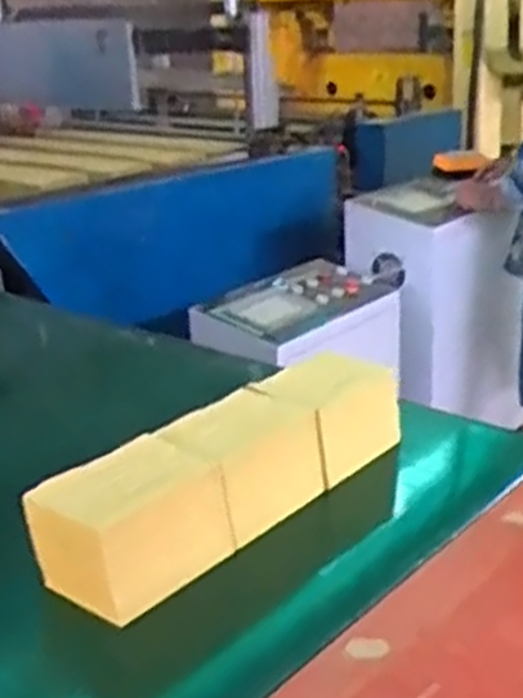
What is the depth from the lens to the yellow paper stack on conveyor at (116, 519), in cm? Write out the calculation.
Edge pixels: (40, 572), (223, 487)
True size parallel to the image plane ≈ 21.0 cm
Apparent size = √((223 - 40)² + (572 - 487)²) = 202 px
Focal length ≈ 920 px
Depth = focal length · true size / apparent size = 920 · 21.0 / 202 = 95.6 cm
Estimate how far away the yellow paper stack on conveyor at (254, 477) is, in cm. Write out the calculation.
Edge pixels: (218, 400), (294, 513)
True size parallel to the image plane ≈ 15.8 cm
Apparent size = √((294 - 218)² + (513 - 400)²) = 136 px
Depth = focal length · true size / apparent size = 920 · 15.8 / 136 = 106.9 cm
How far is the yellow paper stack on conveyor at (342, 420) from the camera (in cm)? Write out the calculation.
Edge pixels: (304, 360), (374, 460)
True size parallel to the image plane ≈ 15.8 cm
Apparent size = √((374 - 304)² + (460 - 360)²) = 122 px
Depth = focal length · true size / apparent size = 920 · 15.8 / 122 = 119.1 cm
